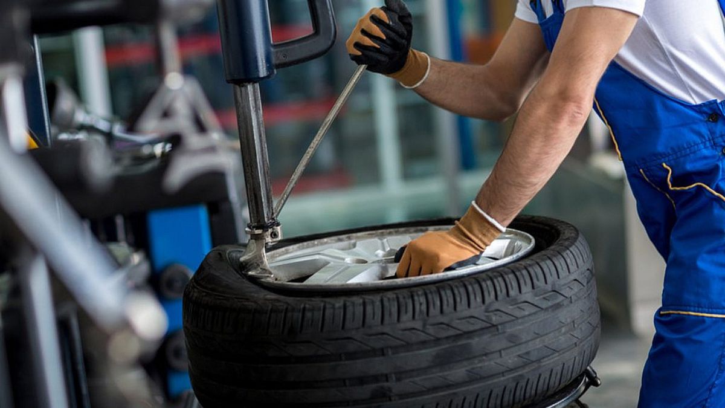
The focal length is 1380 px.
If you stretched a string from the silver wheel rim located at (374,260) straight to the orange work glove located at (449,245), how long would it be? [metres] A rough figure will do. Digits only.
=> 0.2
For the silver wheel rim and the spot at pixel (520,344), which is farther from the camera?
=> silver wheel rim
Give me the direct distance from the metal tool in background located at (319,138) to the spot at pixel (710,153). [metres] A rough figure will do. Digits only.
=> 0.7
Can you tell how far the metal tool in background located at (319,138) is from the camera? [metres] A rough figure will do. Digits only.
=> 2.3
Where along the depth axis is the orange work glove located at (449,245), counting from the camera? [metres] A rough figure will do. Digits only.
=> 2.3
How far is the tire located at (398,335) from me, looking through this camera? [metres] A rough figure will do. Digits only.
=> 2.0
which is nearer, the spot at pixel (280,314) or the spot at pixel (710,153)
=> spot at pixel (280,314)
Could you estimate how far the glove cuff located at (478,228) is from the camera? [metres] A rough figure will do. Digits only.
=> 2.3
